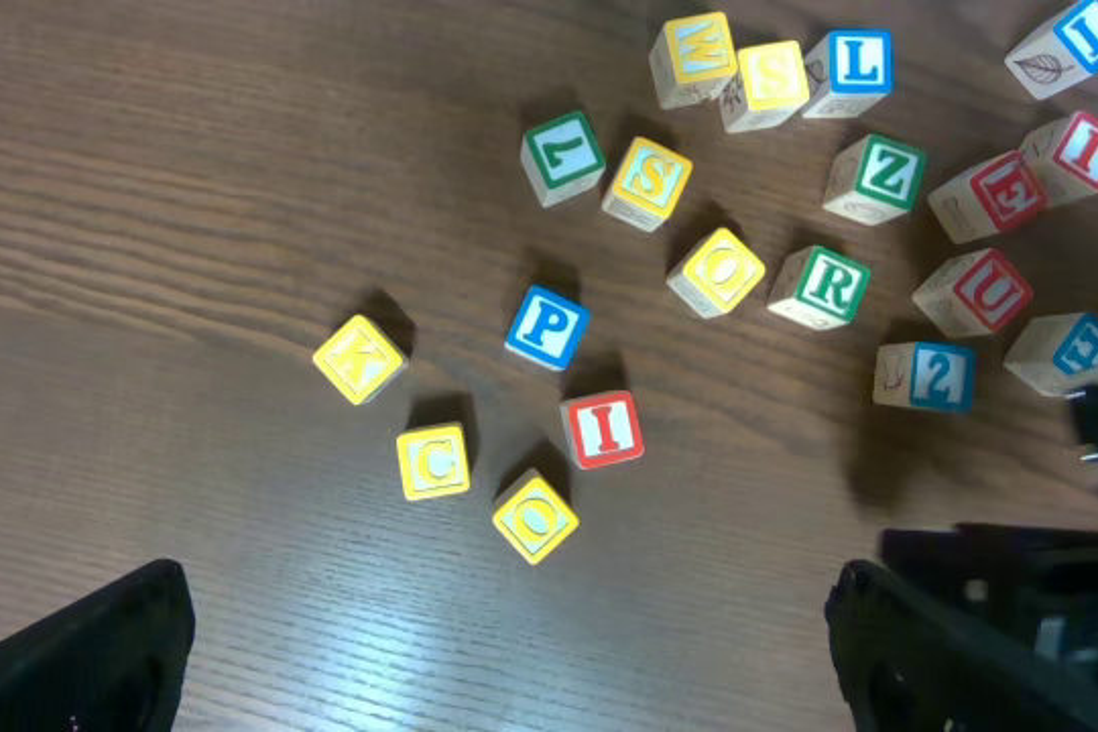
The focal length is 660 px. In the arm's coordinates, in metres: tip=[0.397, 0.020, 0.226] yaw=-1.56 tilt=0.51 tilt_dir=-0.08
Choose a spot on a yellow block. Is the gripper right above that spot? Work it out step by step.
Yellow block: pixel (430, 448)
Spot straight below the gripper: (477, 459)
Gap right in the picture ≈ -0.022 m
Gap up in the picture ≈ 0.007 m
Picture right, in the arm's axes = (cos(yaw), sin(yaw)) = (cos(-1.56), sin(-1.56)) = (0.011, -1.000)
Picture up, in the arm's axes = (-sin(yaw), cos(yaw)) = (1.000, 0.011)
Move = gap right · picture right + gap up · picture up = -0.022 · (0.011, -1.000) + 0.007 · (1.000, 0.011) = (0.007, 0.022) m
Target = tip + move = (0.397, 0.020) + (0.007, 0.022) = (0.404, 0.042) m
Length of the move = √(0.007² + 0.022²) = 0.023 m
Lined up (within 0.02 m)? 0.023 ≥ 0.02, so no
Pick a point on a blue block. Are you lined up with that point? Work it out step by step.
Blue block: pixel (552, 322)
Spot straight below the gripper: (477, 459)
Gap right in the picture ≈ 0.032 m
Gap up in the picture ≈ 0.065 m
Picture right, in the arm's axes = (cos(yaw), sin(yaw)) = (cos(-1.56), sin(-1.56)) = (0.011, -1.000)
Picture up, in the arm's axes = (-sin(yaw), cos(yaw)) = (1.000, 0.011)
Move = gap right · picture right + gap up · picture up = 0.032 · (0.011, -1.000) + 0.065 · (1.000, 0.011) = (0.065, -0.031) m
Target = tip + move = (0.397, 0.020) + (0.065, -0.031) = (0.462, -0.011) m
Length of the move = √(0.065² + (-0.031)²) = 0.072 m
Lined up (within 0.02 m)? 0.072 ≥ 0.02, so no
